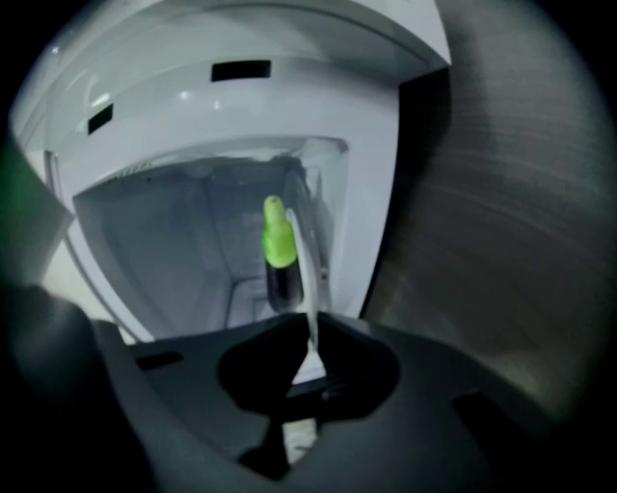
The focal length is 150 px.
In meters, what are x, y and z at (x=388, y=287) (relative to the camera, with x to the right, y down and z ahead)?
(0.066, 0.037, 0.114)

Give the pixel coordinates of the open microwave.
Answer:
(241,106)

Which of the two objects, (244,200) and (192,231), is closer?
(192,231)

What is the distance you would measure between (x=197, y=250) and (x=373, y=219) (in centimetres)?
29.0

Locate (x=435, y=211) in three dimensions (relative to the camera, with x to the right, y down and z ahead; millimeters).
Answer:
(71, -19, 67)

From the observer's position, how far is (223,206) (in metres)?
0.27

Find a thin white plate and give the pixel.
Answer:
[307,289]

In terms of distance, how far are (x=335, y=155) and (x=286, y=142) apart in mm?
31

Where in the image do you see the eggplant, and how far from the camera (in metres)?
[281, 280], 0.125 metres

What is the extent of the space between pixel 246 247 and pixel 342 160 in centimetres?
32.1

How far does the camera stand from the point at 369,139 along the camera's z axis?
0.06 meters

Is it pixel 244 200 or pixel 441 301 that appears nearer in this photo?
pixel 441 301

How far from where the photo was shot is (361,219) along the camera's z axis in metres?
0.09

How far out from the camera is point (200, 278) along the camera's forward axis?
0.740 feet

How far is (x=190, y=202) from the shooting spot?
20.6cm

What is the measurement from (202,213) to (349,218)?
28.8 cm

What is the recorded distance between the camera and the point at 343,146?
0.07 metres

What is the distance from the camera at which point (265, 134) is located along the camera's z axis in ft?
0.17

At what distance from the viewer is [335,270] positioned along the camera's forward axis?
0.347 ft

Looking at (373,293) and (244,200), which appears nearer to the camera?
(373,293)
